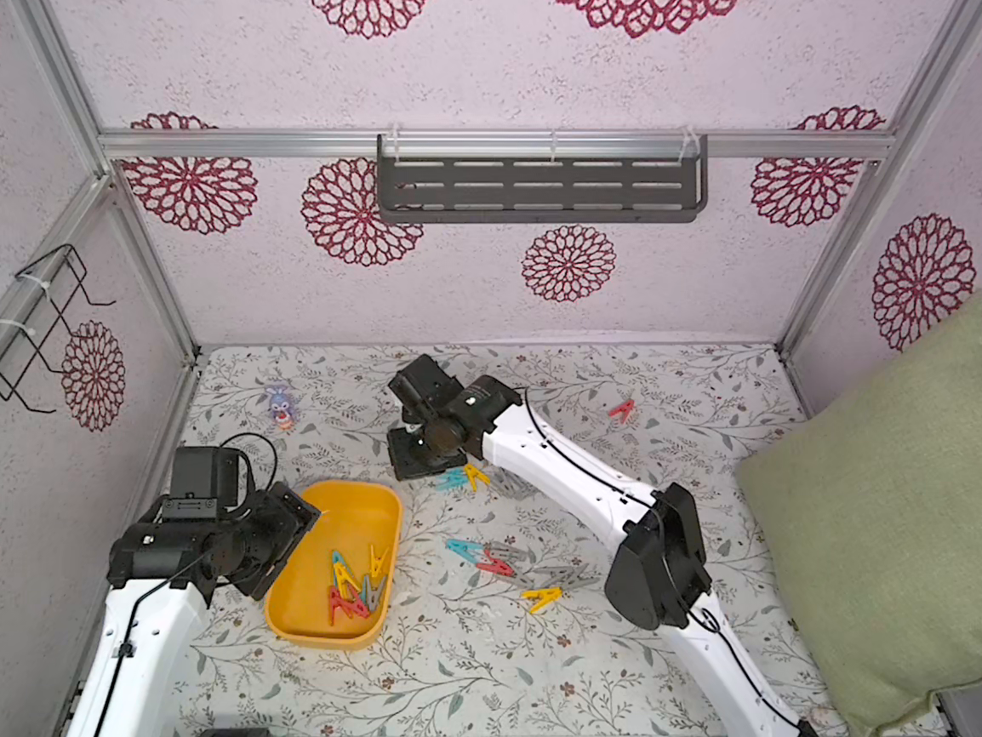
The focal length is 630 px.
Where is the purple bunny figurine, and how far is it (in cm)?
(280, 408), 109.9 cm
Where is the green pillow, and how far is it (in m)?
(949, 509), 0.707 m
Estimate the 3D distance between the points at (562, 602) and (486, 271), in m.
0.593
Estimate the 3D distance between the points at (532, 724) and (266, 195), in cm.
88.5
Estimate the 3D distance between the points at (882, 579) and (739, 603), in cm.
21.3
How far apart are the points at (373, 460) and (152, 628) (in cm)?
60.5
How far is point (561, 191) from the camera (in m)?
0.953
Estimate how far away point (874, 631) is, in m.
0.750
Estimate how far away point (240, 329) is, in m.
1.242
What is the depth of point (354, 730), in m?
0.810
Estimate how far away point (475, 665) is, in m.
0.860
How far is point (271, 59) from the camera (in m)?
0.872
